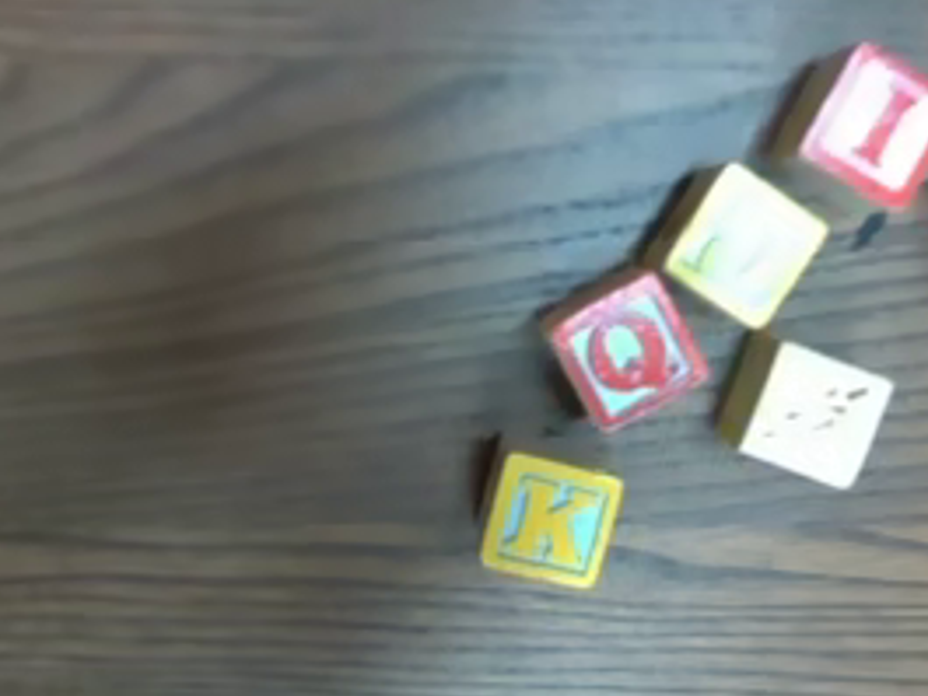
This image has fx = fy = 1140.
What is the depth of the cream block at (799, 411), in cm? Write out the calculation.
True size: about 2.9 cm
Opposite edges: (778, 465), (822, 354)
Size in the image = sqrt((822 - 778)^2 + (465 - 354)^2) = 119 px
Depth = focal length * true size / size in the image = 1140 * 2.9 / 119 = 27.8 cm
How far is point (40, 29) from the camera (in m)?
0.277
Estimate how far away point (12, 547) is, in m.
0.300
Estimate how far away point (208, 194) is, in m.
0.287
